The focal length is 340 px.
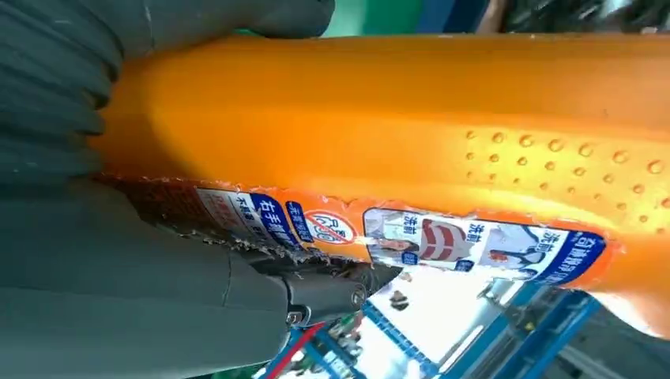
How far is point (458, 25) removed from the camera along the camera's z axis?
61.9 centimetres

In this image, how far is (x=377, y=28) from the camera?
1.921 ft
